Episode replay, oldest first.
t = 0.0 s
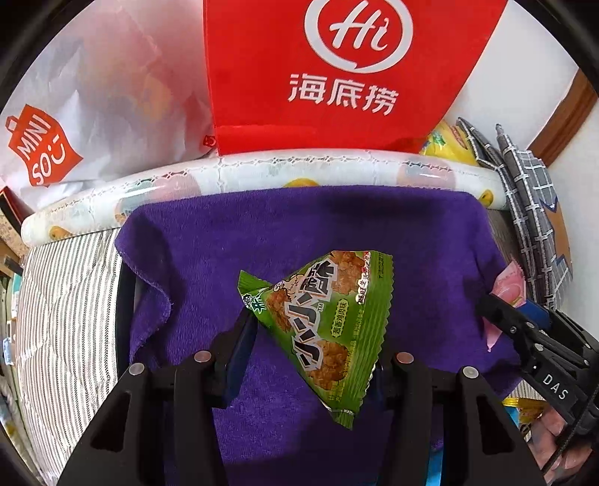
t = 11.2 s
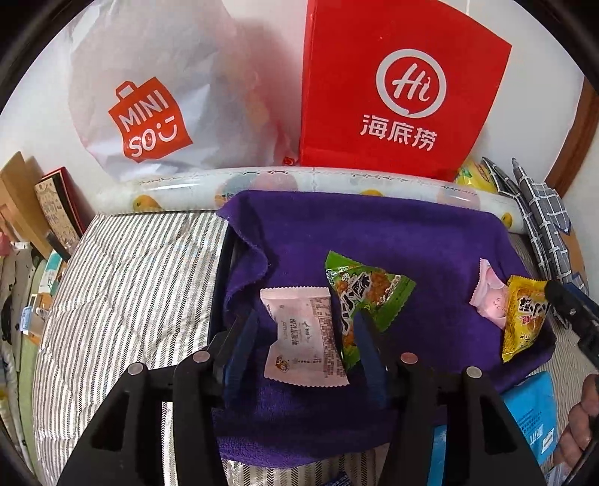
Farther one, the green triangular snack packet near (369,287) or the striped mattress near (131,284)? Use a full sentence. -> Measured from the camera, the farther of the green triangular snack packet near (369,287) and the striped mattress near (131,284) is the striped mattress.
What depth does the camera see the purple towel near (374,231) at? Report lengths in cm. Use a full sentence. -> The z-distance from the camera to the purple towel near (374,231) is 23.1cm.
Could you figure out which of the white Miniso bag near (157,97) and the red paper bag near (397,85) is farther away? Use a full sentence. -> Seen from the camera, of the white Miniso bag near (157,97) and the red paper bag near (397,85) the further one is the red paper bag.
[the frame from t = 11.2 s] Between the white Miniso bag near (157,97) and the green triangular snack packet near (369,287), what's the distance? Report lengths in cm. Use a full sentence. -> The white Miniso bag near (157,97) and the green triangular snack packet near (369,287) are 24.6cm apart.
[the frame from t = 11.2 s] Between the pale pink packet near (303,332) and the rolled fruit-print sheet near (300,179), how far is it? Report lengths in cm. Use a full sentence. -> Between the rolled fruit-print sheet near (300,179) and the pale pink packet near (303,332), the distance is 14.4cm.
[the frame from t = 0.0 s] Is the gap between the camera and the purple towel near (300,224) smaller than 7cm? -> No
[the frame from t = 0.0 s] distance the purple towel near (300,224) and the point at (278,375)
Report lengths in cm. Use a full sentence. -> Measured point to point, the purple towel near (300,224) and the point at (278,375) are 11.4cm apart.
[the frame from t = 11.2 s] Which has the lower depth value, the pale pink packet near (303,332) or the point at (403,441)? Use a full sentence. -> Comparing the pale pink packet near (303,332) and the point at (403,441), the smaller distance from the camera belongs to the point at (403,441).
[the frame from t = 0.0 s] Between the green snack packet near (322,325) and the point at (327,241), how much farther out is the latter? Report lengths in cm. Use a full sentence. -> From the viewpoint, the point at (327,241) is farther than the green snack packet near (322,325) by approximately 10.1cm.
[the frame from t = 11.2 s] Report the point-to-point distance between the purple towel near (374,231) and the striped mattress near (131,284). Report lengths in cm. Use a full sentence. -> As the crow flies, the purple towel near (374,231) to the striped mattress near (131,284) is 25.2cm.
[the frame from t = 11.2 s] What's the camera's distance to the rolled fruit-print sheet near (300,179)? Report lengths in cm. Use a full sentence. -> The distance from the camera to the rolled fruit-print sheet near (300,179) is 21.6cm.
